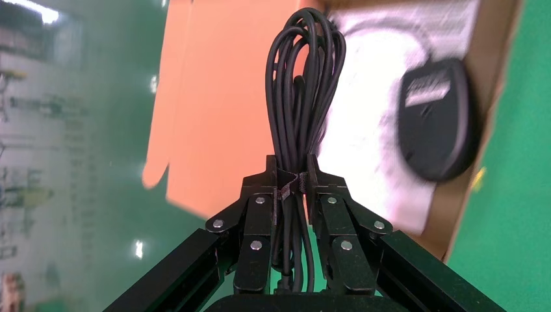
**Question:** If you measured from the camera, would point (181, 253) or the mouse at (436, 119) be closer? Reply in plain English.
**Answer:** Pretty sure it's point (181, 253).

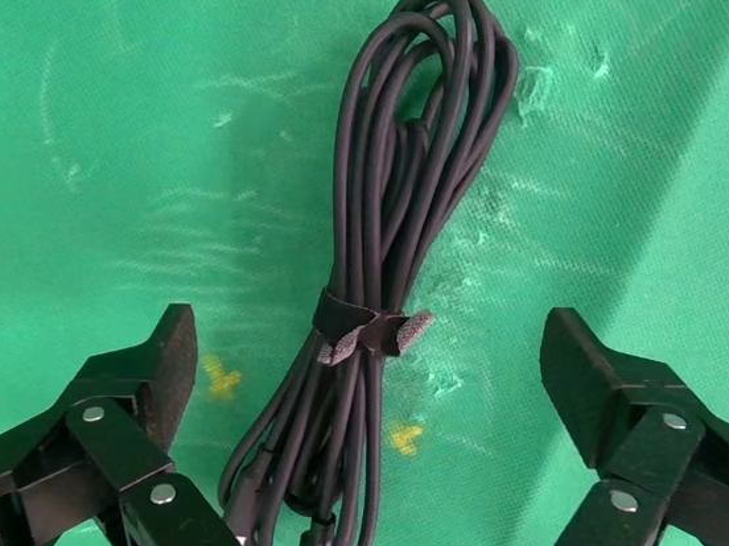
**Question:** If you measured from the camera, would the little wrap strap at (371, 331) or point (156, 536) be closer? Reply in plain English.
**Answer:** Pretty sure it's point (156, 536).

